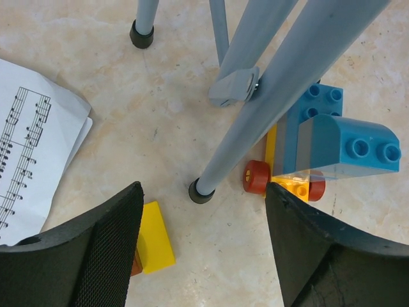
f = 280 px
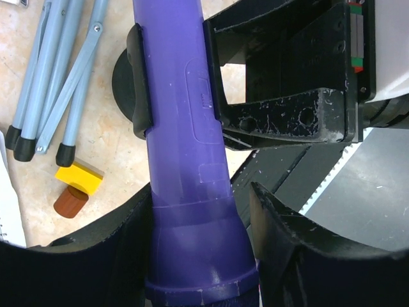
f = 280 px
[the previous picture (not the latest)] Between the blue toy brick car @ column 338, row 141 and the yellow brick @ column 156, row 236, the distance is 5.6 inches.
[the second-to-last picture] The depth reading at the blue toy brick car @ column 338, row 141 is 5.3 inches.
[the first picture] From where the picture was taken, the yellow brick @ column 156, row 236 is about 8.2 inches away.
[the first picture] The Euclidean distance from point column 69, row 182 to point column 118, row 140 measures 2.0 inches.
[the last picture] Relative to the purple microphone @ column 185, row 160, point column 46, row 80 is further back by 6.6 inches.
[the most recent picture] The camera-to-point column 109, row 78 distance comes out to 12.9 inches.
